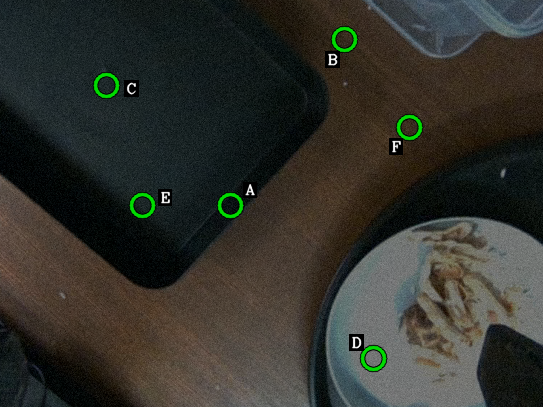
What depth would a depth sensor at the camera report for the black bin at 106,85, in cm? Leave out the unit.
32.9
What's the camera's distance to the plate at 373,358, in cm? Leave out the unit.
37.3
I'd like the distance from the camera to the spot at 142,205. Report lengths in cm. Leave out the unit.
34.9
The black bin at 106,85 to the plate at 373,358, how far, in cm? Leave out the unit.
28.8
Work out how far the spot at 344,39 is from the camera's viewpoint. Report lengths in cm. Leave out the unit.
32.6
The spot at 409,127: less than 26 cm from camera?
No.
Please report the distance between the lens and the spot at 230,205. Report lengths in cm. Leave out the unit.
34.6
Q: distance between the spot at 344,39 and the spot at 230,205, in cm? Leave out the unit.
14.3
